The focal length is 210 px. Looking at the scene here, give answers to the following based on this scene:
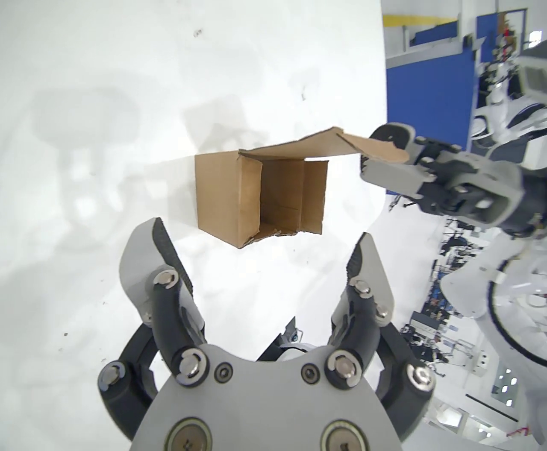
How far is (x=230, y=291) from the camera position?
0.285 meters

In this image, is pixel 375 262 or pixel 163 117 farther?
pixel 163 117

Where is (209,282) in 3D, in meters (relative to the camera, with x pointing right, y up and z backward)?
(-0.072, -0.066, -0.259)

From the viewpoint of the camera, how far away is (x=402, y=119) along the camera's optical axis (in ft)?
2.876

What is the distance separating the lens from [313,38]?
27.5 cm

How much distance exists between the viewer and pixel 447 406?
14.181 feet

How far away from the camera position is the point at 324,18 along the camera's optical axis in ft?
0.913

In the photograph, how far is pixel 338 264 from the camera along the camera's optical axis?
49.0 cm

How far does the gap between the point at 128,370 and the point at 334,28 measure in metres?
0.458

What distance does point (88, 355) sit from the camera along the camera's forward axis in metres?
0.183

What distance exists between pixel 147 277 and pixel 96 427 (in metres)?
0.274

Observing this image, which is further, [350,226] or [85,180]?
[350,226]

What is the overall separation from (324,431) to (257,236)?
0.153m

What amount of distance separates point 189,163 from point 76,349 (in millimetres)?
207

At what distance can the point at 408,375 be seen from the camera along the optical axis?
0.065 m

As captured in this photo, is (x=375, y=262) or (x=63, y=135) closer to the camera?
(x=375, y=262)

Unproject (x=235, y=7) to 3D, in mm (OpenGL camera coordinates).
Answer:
(-32, 233, -197)
